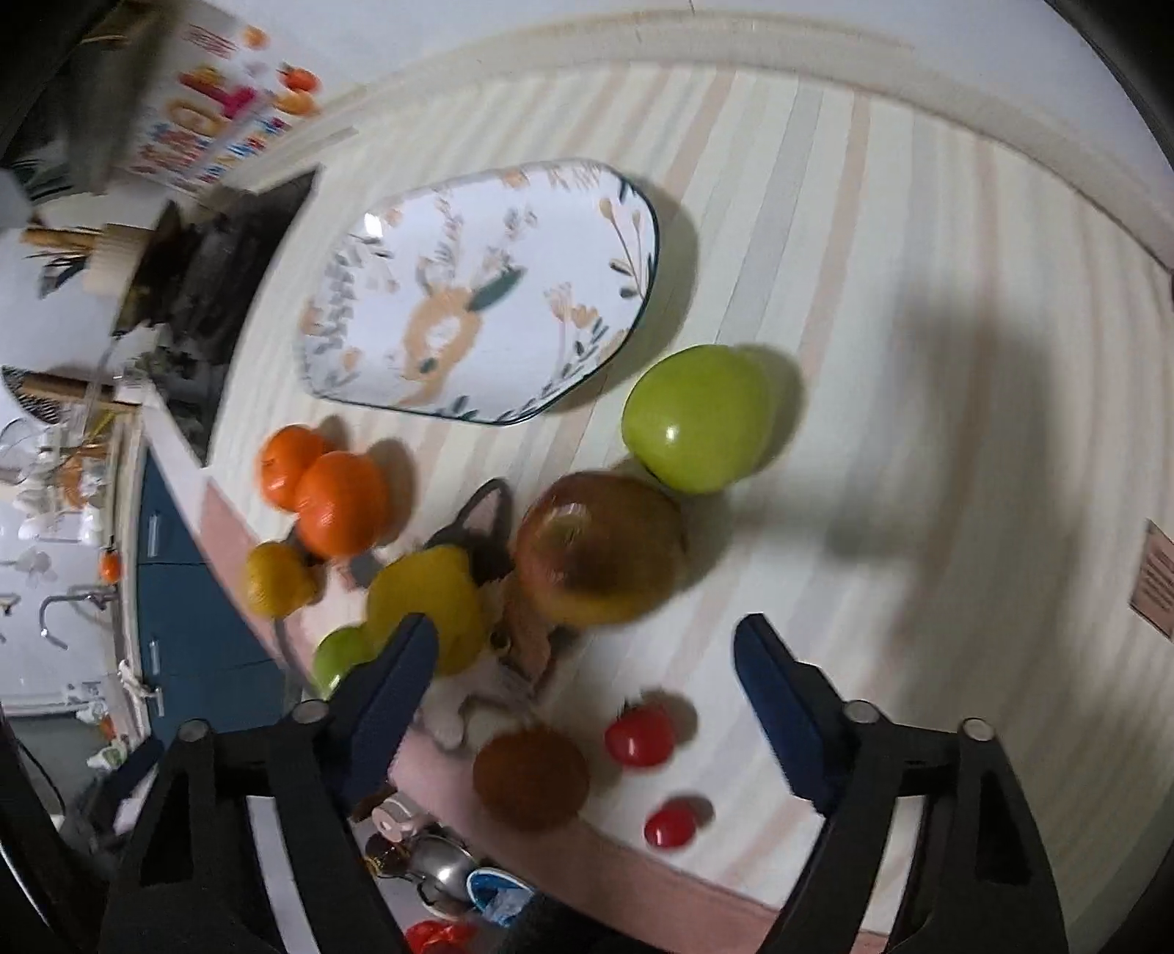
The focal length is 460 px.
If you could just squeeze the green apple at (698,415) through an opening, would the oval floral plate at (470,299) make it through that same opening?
No
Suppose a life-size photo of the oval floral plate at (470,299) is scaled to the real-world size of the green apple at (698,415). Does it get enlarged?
No
